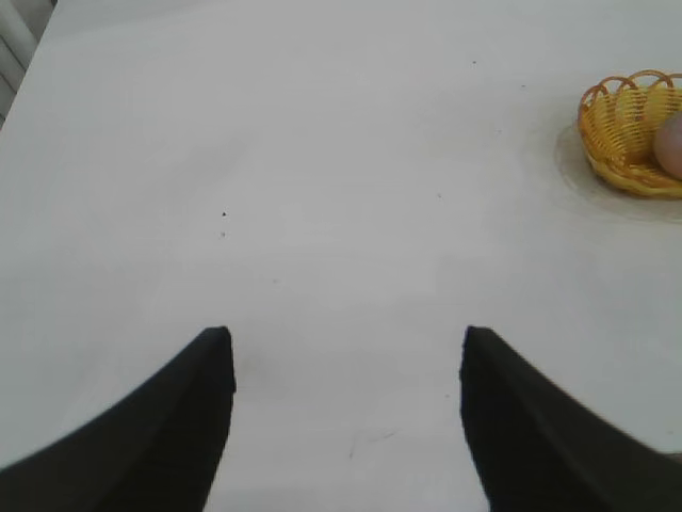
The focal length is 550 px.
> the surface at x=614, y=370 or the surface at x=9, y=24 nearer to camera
The surface at x=614, y=370.
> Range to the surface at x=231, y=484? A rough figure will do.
Roughly 32 cm.
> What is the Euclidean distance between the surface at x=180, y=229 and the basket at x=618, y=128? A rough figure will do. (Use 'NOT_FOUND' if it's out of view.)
Roughly 36 cm.
